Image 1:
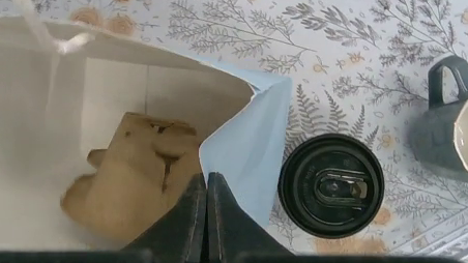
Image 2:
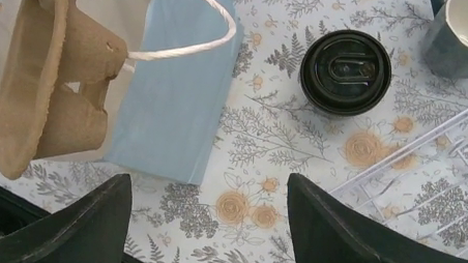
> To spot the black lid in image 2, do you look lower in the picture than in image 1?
no
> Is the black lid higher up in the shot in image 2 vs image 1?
yes
